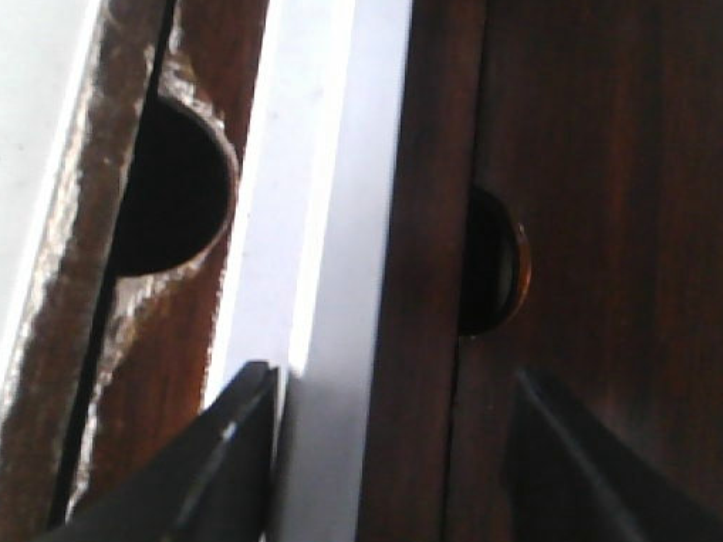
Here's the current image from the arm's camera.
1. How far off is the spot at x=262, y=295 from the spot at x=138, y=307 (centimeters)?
~2.5 centimeters.
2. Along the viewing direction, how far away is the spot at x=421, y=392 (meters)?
~0.165 meters.
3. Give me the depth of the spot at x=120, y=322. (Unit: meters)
~0.144 meters.
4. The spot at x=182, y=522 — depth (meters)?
~0.072 meters.
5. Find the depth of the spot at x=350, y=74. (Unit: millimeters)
~130 millimeters.
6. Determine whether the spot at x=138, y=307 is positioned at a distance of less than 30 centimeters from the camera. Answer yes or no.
Yes.
